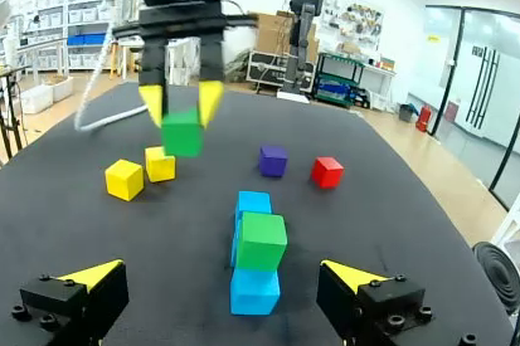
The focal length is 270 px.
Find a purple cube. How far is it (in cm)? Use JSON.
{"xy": [275, 159], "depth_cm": 33.8}
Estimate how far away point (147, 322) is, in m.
0.159
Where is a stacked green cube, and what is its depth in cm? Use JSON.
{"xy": [258, 239], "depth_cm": 16.8}
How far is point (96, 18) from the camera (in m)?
3.568
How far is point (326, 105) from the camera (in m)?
3.818
